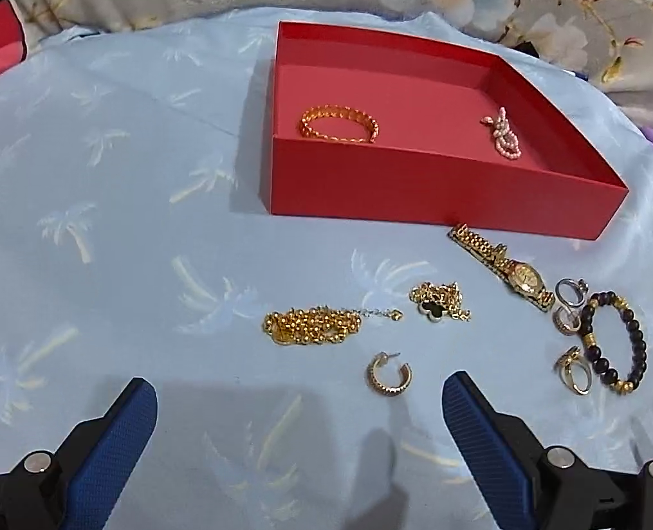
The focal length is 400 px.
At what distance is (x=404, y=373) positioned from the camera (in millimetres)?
156

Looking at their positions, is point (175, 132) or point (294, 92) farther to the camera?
point (294, 92)

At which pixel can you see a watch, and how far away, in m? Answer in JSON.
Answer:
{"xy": [505, 265], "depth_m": 0.208}

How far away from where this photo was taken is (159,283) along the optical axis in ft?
0.558

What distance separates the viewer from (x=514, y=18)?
462mm

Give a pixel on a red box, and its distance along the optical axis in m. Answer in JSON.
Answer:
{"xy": [425, 178], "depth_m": 0.199}

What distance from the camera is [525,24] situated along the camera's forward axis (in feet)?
1.535

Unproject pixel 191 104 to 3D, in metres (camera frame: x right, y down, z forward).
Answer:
(-0.108, -0.132, 0.291)

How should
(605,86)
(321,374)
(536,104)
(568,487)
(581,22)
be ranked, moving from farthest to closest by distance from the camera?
(605,86) > (581,22) > (536,104) > (321,374) > (568,487)

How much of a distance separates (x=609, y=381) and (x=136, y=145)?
0.328m

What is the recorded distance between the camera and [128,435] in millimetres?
86

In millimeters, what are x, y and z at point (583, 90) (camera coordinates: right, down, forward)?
(362, -239, 425)

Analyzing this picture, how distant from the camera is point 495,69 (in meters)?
0.370

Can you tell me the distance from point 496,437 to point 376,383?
0.073 metres

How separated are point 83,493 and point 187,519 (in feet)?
0.195

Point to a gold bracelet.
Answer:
(338, 125)

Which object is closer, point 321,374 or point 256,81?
point 321,374

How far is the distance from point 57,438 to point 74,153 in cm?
20.7

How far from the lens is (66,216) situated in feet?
0.626

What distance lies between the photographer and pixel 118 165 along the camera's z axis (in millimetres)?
228
